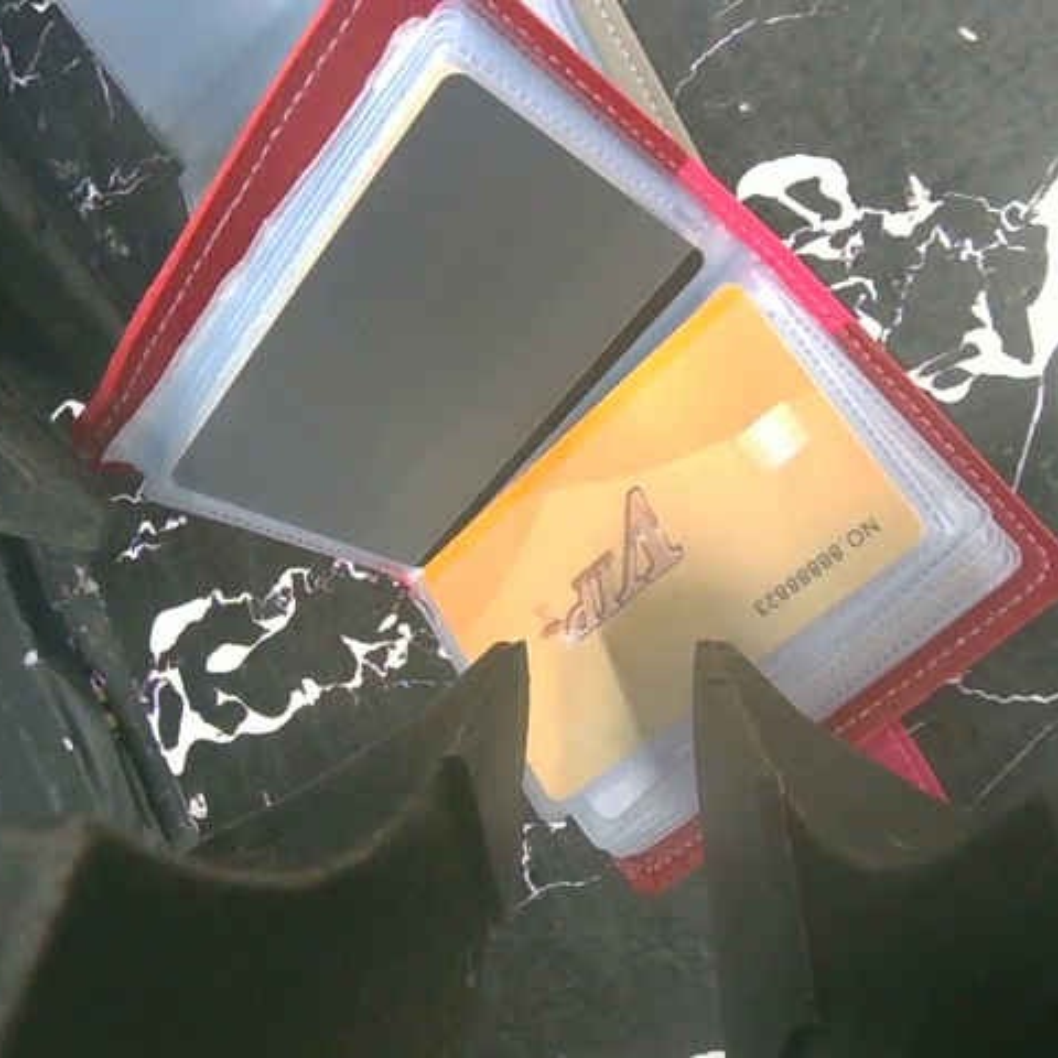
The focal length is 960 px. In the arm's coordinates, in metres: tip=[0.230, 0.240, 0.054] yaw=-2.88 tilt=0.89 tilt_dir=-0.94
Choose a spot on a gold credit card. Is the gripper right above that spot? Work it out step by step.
Gold credit card: at (706, 512)
Where the gripper would land: (658, 639)
Error right in the picture ≈ 0.008 m
Error up in the picture ≈ 0.023 m
Picture right, in the arm's axes = (cos(yaw), sin(yaw)) = (cos(-2.88), sin(-2.88)) = (-0.966, -0.259)
Picture up, in the arm's axes = (-sin(yaw), cos(yaw)) = (0.259, -0.966)
Move = error right × picture right + error up × picture up = 0.008 × (-0.966, -0.259) + 0.023 × (0.259, -0.966) = (-0.002, -0.024) m
Target = tip + move = (0.230, 0.240) + (-0.002, -0.024) = (0.228, 0.216) m
Length of the move = √((-0.002)² + (-0.024)²) = 0.024 m
Lined up (within 0.02 m)? 0.024 ≥ 0.02, so no
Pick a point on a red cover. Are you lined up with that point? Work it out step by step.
Red cover: at (318, 87)
Where the gripper would land: (658, 639)
Error right in the picture ≈ -0.026 m
Error up in the picture ≈ 0.078 m
Picture right, in the arm's axes = (cos(yaw), sin(yaw)) = (cos(-2.88), sin(-2.88)) = (-0.966, -0.259)
Picture up, in the arm's axes = (-sin(yaw), cos(yaw)) = (0.259, -0.966)
Move = error right × picture right + error up × picture up = -0.026 × (-0.966, -0.259) + 0.078 × (0.259, -0.966) = (0.045, -0.069) m
Target = tip + move = (0.230, 0.240) + (0.045, -0.069) = (0.275, 0.171) m
Length of the move = √(0.045² + (-0.069)²) = 0.082 m
Lined up (within 0.02 m)? 0.082 ≥ 0.02, so no
